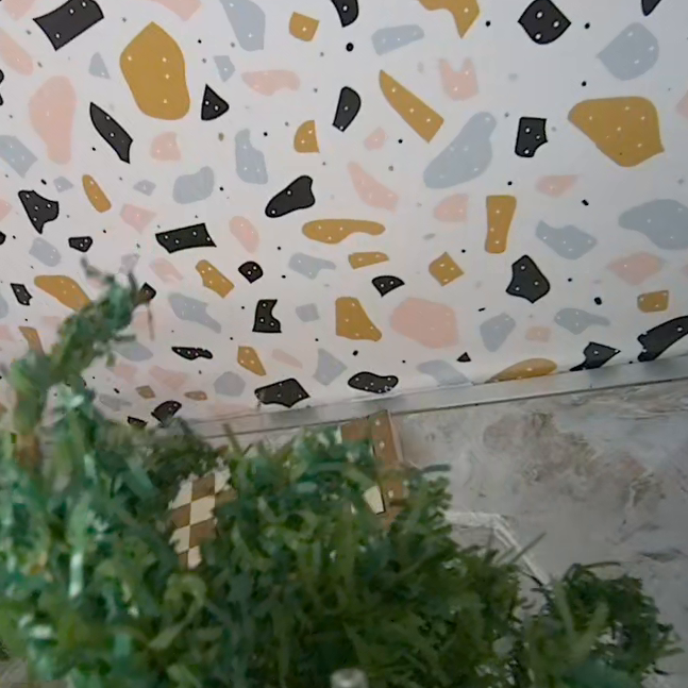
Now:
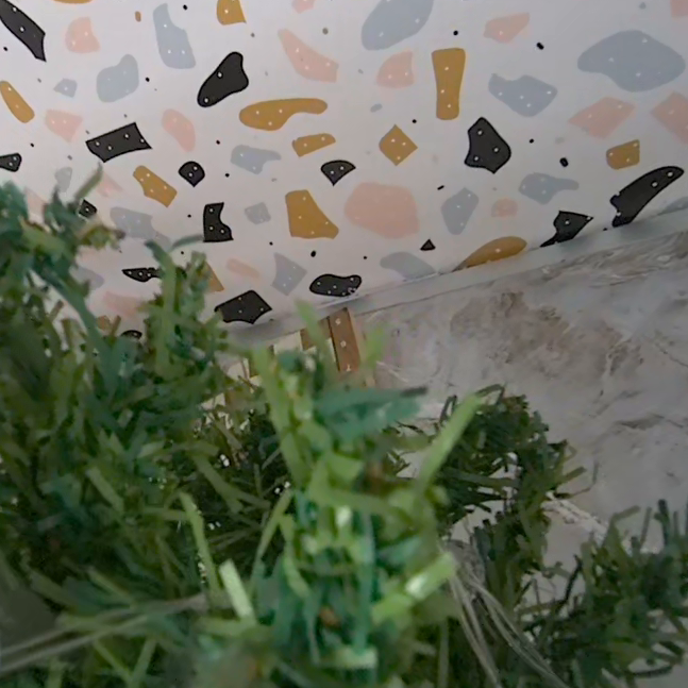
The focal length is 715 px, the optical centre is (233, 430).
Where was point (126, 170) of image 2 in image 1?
[189, 262]
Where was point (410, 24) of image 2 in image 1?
[469, 172]
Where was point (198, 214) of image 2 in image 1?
[251, 307]
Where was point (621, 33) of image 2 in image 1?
[659, 201]
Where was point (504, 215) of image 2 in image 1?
[538, 339]
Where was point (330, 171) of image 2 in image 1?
[380, 284]
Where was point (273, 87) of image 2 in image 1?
[337, 208]
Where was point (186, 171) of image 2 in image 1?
[245, 269]
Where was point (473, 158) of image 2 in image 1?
[514, 288]
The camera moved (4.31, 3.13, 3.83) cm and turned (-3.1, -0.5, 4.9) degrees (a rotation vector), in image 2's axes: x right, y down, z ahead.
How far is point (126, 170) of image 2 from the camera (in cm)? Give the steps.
Same point in image 1: (189, 262)
Lens distortion: small, but non-square pixels can throw off triangulation
Estimated depth ≈ 61.3 cm
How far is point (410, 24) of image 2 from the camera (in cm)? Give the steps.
Same point in image 1: (469, 172)
Lens distortion: small, but non-square pixels can throw off triangulation
Estimated depth ≈ 47.3 cm
